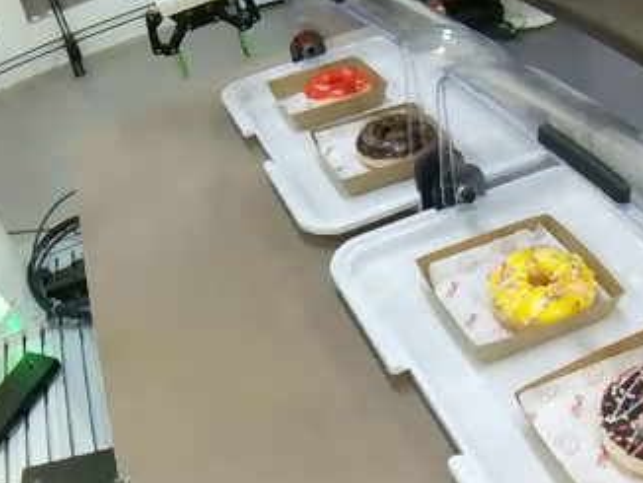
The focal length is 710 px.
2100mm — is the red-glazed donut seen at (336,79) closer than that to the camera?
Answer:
yes
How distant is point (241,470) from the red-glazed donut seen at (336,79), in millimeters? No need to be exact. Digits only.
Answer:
611
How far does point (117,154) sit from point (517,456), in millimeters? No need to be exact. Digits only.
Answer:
760
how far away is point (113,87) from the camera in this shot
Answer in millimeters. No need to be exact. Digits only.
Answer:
3534
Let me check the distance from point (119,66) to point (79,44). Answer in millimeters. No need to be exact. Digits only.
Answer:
485
